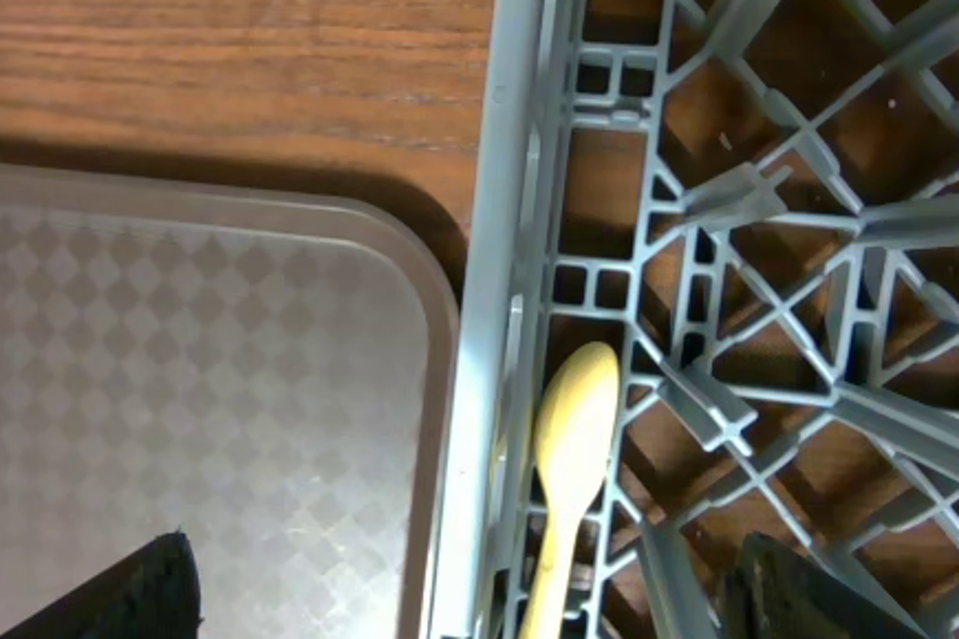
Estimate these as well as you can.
(1) Is the yellow spoon at (576, 421) on the gripper's line, within 1 inch?
1. Yes
2. No
Solution: 2
